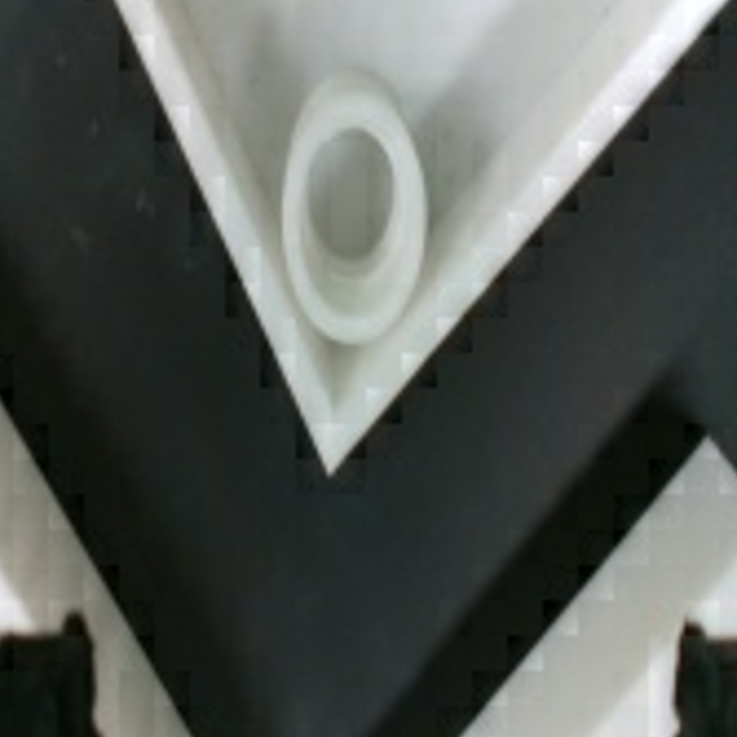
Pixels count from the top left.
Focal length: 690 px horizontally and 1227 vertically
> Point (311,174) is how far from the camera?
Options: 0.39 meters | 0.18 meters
0.18 meters
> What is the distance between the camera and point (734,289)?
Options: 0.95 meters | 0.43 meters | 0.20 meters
0.20 meters
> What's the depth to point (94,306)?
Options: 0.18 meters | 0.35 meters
0.18 meters
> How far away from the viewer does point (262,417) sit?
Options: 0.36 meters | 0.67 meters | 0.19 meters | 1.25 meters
0.19 meters
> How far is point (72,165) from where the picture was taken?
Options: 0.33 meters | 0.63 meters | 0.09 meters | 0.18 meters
0.18 meters
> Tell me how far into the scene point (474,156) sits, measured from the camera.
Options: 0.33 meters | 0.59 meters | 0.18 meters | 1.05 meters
0.18 meters
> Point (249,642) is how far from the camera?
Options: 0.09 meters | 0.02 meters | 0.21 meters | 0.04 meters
0.21 meters
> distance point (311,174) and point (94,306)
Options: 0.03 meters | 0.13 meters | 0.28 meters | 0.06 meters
0.06 meters
